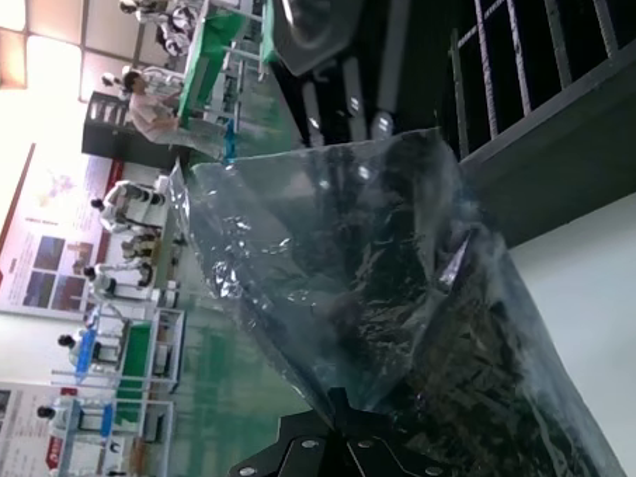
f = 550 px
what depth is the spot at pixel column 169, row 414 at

616.4 centimetres.

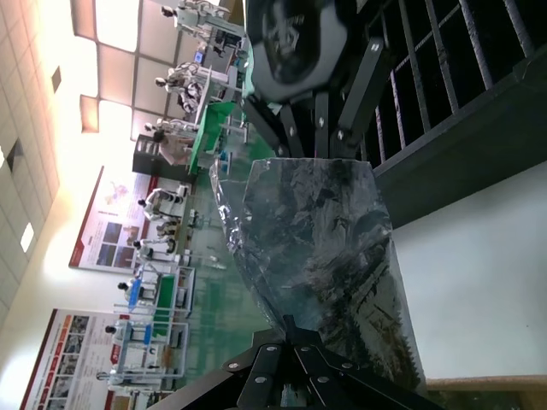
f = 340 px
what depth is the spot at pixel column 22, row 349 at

605.5 centimetres.

